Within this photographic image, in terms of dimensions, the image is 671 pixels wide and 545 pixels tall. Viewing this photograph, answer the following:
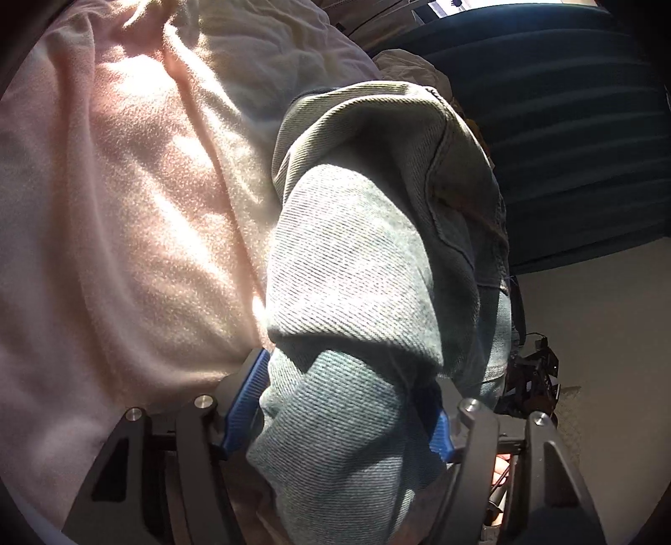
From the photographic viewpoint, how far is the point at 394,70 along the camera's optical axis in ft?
1.942

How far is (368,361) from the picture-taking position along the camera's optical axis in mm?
69

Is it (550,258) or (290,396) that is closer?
(290,396)

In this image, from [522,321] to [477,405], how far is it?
5.607ft

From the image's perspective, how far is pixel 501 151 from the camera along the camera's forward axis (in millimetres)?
1011

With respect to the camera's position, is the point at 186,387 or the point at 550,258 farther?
the point at 550,258

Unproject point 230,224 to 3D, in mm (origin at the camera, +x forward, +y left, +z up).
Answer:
(108, 47, 28)

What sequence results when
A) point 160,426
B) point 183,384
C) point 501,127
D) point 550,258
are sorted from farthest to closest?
point 550,258
point 501,127
point 183,384
point 160,426

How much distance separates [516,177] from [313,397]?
1.578m

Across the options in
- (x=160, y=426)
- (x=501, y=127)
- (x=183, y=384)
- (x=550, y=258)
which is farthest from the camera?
(x=550, y=258)

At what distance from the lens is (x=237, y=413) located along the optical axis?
7.4 centimetres

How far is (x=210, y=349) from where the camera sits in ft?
0.300

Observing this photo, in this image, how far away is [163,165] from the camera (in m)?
0.086

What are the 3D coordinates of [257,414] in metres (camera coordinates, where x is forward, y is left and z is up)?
(0.086, 0.029, -0.049)

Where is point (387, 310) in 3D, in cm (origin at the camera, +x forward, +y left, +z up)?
(6.9, -1.5, -0.7)

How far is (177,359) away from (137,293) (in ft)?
0.096

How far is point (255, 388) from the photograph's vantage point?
3.53 inches

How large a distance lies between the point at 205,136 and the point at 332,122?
6.5 centimetres

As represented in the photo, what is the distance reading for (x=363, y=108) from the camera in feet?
0.286

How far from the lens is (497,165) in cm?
108.6

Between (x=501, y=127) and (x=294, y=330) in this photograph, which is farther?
(x=501, y=127)

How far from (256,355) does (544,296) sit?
1.959 metres

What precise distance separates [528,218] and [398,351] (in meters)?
1.733
